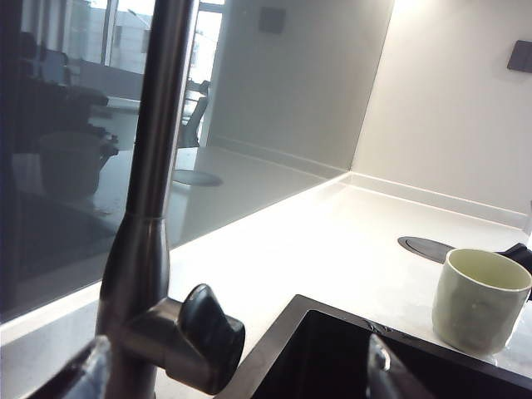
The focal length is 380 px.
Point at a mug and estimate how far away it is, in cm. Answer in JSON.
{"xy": [478, 300], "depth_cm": 41.1}
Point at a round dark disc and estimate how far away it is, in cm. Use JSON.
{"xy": [428, 246], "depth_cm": 79.9}
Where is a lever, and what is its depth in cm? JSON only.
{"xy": [204, 337], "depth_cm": 17.4}
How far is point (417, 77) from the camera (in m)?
1.237
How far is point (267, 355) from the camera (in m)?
0.340
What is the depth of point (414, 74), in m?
1.239
